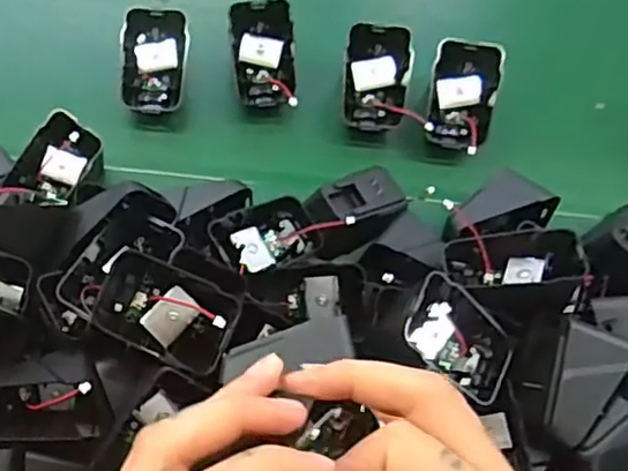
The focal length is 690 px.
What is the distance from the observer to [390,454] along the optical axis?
0.227 m

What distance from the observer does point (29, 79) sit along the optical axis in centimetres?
50.1

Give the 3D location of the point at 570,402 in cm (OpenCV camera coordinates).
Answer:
(12.9, 8.8, 37.7)

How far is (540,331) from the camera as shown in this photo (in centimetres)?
40.1

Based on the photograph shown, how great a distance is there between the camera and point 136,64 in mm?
480

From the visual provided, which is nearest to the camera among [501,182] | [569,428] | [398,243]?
[569,428]

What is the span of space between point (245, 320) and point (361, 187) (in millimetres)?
142

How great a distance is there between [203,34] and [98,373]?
0.288 metres

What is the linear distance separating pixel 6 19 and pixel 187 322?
1.032 ft

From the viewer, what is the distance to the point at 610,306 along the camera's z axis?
1.376 ft

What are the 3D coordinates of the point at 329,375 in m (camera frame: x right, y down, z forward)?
(0.005, 0.051, 0.249)

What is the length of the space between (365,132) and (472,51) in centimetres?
8.4

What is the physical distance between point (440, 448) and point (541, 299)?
0.200 metres

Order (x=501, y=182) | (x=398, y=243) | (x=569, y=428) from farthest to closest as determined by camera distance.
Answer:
(x=501, y=182), (x=398, y=243), (x=569, y=428)

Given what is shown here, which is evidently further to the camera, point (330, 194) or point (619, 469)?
point (330, 194)

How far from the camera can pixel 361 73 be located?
0.513m

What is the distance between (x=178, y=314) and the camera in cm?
34.5

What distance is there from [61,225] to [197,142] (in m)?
0.143

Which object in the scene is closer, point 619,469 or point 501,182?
point 619,469

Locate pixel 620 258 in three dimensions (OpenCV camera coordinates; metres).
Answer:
(0.180, 0.017, 0.459)

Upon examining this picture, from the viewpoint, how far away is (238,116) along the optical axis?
20.31 inches

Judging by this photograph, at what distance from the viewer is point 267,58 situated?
0.502 m
